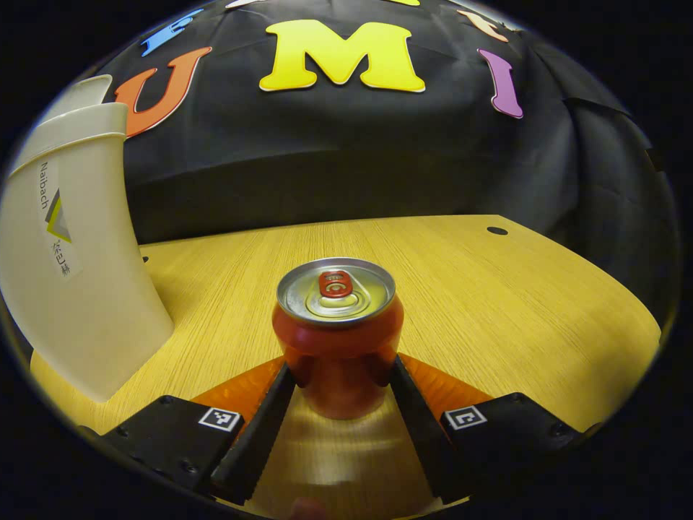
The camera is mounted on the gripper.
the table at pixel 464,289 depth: 260 millimeters
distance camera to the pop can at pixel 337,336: 86 millimeters
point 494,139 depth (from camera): 420 millimeters
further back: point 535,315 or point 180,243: point 180,243
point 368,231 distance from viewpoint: 456 millimeters
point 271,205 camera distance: 458 millimeters
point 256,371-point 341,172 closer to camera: point 256,371
